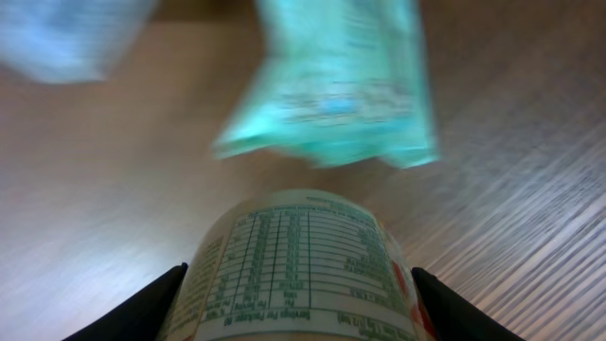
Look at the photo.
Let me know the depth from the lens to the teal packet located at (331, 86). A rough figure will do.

13 centimeters

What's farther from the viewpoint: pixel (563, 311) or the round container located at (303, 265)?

pixel (563, 311)

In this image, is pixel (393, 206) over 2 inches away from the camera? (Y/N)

Y

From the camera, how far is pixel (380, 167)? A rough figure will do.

15 centimeters

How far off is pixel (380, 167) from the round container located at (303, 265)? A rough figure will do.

9 centimeters

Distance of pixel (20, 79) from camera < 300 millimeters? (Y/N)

Y

